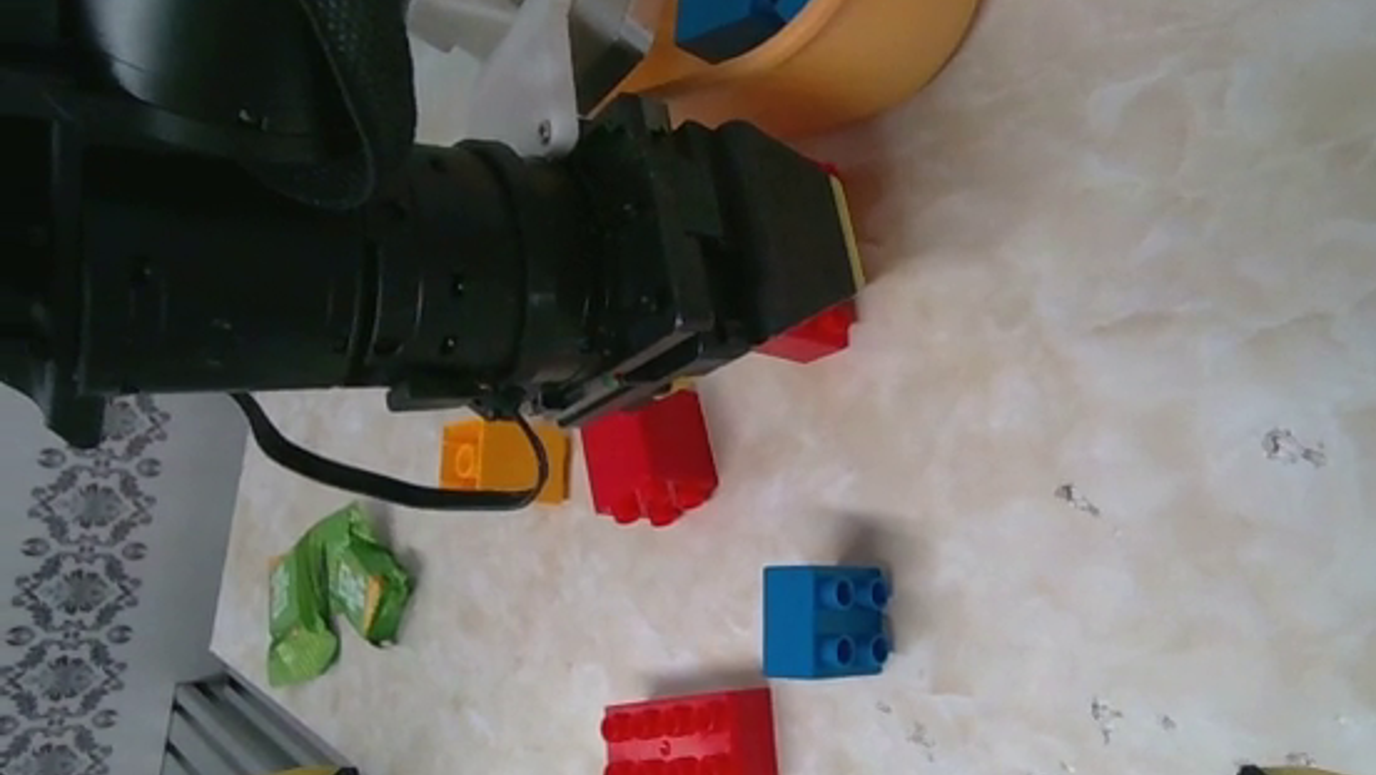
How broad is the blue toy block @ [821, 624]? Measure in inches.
1.4in.
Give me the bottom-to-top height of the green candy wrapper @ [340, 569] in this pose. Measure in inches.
0.8in.
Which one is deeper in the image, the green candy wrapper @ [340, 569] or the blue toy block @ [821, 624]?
The green candy wrapper.
